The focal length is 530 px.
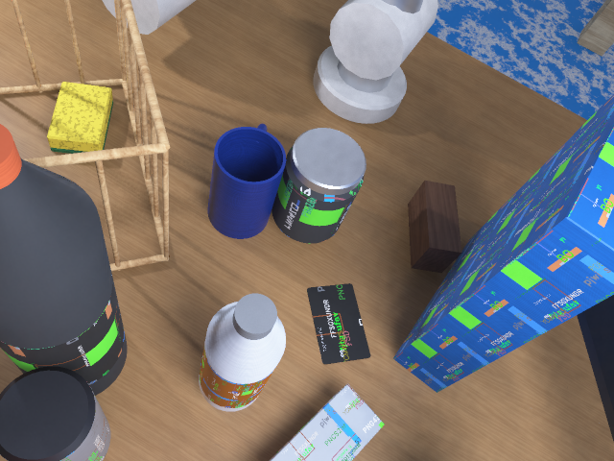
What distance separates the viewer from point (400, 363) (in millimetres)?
561

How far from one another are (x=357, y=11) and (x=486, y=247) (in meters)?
0.306

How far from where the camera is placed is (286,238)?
0.609m

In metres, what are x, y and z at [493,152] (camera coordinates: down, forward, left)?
(-0.112, 0.755, -0.266)

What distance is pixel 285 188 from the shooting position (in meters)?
0.553

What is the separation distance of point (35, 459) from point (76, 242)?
159mm

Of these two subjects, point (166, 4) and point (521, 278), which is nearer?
point (521, 278)

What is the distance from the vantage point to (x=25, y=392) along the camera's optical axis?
36.1 centimetres

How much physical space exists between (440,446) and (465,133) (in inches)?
17.09

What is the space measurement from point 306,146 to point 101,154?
0.213m

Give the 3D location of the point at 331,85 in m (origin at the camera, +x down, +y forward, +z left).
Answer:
(-0.191, 0.700, -0.032)

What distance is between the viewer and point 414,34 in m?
0.622

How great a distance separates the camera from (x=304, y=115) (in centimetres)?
71.0

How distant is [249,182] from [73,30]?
10.79 inches

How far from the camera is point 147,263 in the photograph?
0.550 m

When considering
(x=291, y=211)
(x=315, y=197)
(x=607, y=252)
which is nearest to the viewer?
(x=607, y=252)

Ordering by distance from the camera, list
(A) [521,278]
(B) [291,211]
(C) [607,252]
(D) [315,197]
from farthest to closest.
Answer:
(B) [291,211], (D) [315,197], (A) [521,278], (C) [607,252]

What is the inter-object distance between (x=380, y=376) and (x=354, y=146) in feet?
0.788

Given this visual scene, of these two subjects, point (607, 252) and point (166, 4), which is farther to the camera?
point (166, 4)

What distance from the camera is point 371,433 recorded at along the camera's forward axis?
1.584 feet

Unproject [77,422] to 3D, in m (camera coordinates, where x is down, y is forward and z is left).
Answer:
(0.130, 0.359, 0.156)

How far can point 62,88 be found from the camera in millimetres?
613
